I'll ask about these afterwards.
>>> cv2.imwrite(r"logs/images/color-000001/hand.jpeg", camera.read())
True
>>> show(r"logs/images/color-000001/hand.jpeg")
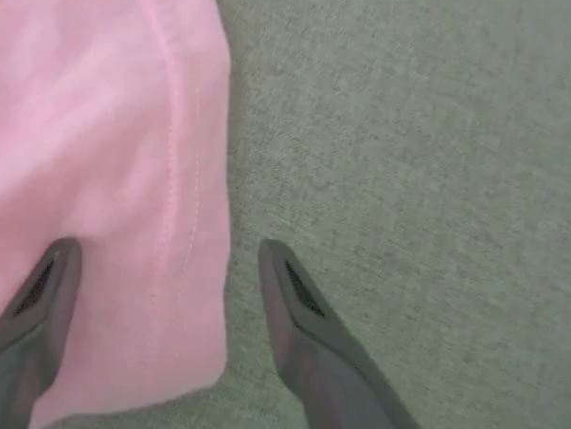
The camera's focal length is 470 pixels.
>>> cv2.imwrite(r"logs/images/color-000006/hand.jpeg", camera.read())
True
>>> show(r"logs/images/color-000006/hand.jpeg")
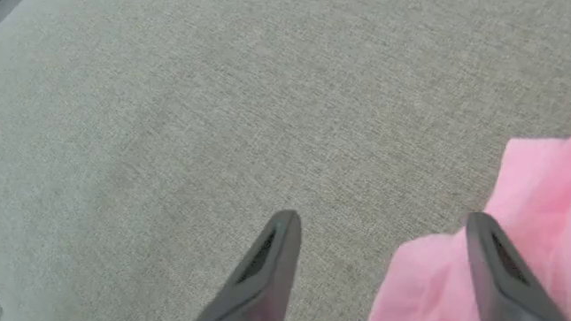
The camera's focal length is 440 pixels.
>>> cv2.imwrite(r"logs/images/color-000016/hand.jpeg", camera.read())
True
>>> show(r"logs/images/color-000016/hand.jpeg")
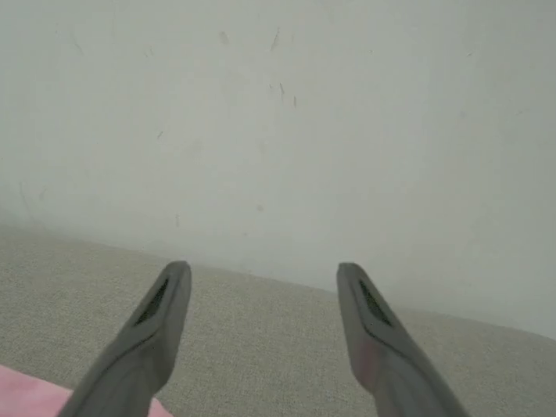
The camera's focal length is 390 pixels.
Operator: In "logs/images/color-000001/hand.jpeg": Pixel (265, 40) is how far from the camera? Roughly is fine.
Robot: I'd say 6 inches.
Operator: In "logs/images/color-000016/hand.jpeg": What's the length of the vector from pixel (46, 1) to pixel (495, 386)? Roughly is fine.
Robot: Somewhere around 26 inches.
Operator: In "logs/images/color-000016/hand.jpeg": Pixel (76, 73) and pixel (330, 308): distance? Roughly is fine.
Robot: 18 inches or so.
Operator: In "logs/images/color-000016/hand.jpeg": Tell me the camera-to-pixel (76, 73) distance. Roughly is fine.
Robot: Estimated at 21 inches.
